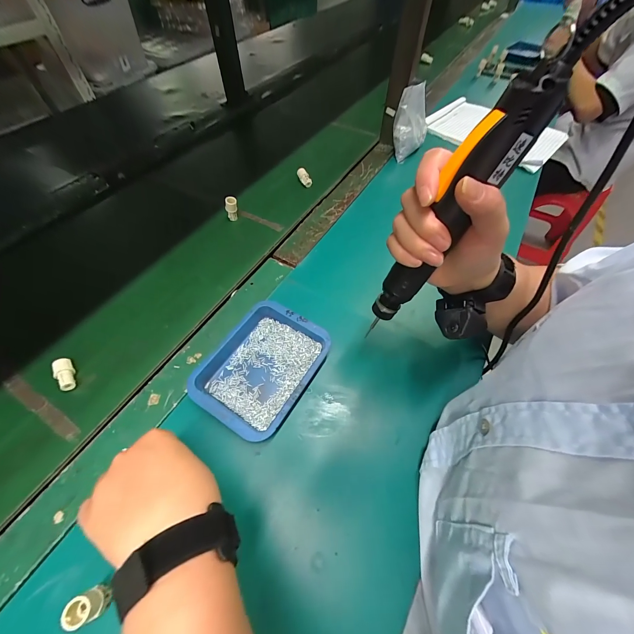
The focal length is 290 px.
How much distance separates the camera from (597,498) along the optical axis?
14.2cm

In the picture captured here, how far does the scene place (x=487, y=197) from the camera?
0.600 feet

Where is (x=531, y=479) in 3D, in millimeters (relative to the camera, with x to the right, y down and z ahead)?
(125, 94, 166)

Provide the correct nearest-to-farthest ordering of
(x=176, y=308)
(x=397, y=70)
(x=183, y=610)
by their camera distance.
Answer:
(x=183, y=610)
(x=176, y=308)
(x=397, y=70)

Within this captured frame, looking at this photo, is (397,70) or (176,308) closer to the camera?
(176,308)

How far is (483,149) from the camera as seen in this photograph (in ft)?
0.594

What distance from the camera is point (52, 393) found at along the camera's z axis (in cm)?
34.4

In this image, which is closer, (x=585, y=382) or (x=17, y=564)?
(x=585, y=382)

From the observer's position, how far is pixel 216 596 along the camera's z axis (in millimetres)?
160

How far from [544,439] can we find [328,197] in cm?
50.7

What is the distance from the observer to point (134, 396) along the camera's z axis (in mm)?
346

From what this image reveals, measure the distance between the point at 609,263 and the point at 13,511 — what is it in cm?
61.6

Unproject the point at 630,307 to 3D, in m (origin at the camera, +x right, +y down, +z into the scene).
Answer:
(0.212, -0.006, 0.193)

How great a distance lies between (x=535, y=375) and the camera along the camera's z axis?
8.29 inches

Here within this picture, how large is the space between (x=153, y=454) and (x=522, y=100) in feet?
1.094

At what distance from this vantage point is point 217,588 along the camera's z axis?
0.535 ft

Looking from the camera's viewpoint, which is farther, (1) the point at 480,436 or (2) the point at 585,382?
(1) the point at 480,436

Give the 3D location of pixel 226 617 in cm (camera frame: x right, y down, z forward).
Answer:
(-5.0, 16.5, 15.7)

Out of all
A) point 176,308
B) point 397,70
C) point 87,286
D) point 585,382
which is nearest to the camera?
point 585,382

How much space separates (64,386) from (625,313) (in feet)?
1.777

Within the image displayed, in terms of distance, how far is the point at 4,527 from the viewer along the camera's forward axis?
10.83 inches

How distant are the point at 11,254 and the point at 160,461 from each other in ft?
2.032

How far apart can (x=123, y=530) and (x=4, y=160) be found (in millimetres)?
831
